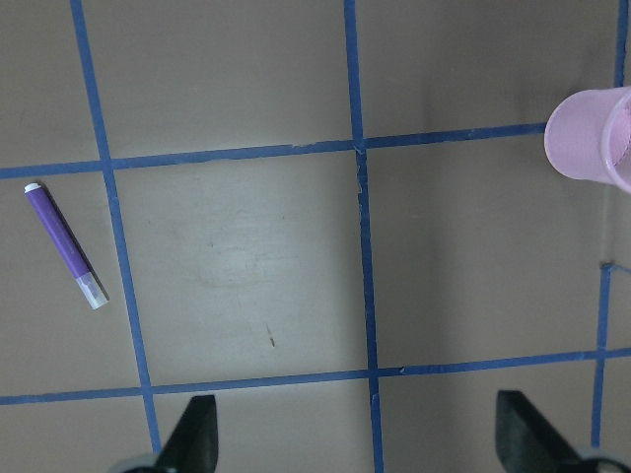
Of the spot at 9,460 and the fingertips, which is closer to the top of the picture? The fingertips are nearer the top of the picture than the spot at 9,460.
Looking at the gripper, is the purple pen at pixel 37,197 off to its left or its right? Left, I think.
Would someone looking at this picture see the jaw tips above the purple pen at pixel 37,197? No.
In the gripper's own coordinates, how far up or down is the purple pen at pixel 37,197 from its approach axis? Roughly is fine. Move 0.06 m up.
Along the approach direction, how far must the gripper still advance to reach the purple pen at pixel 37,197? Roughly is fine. I'd say 0.28 m.
